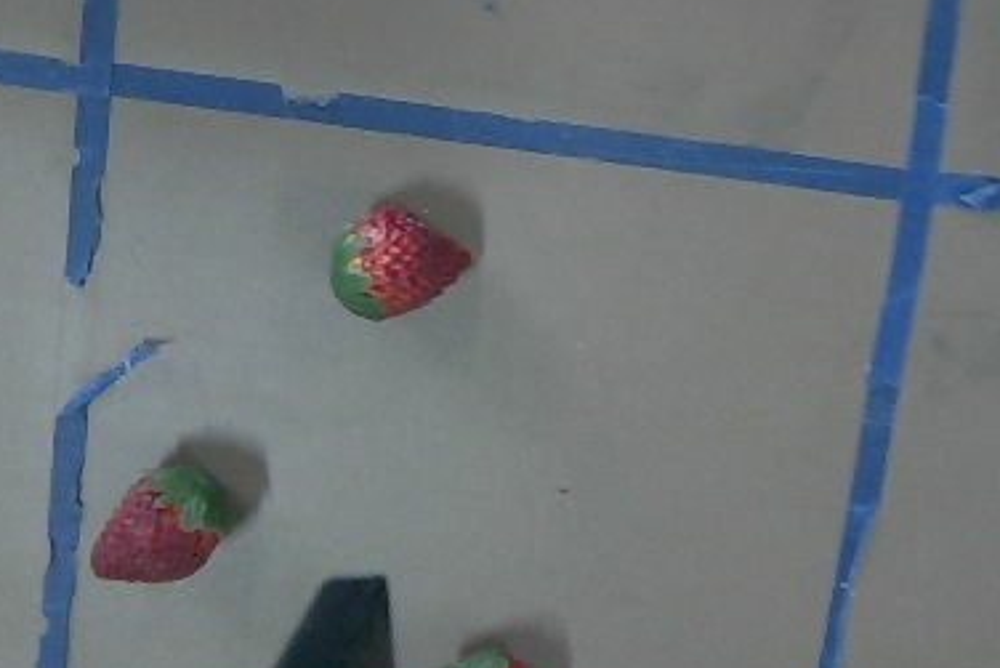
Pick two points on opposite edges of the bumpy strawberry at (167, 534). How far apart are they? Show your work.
Actual span ~ 3.0 cm
Opposite edges: (119, 503), (206, 560)
Apparent span = sqrt((206 - 119)**2 + (560 - 503)**2) = 104 px
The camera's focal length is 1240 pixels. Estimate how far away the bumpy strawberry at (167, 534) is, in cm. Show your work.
Depth = focal length * actual span / apparent span = 1240 * 3.0 / 104 = 35.8 cm
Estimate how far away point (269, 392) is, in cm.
37.6
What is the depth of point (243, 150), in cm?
36.4
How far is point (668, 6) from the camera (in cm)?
35.8
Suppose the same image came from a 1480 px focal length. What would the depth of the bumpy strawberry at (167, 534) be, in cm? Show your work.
Depth = focal length * actual span / apparent span = 1480 * 3.0 / 104 = 42.7 cm
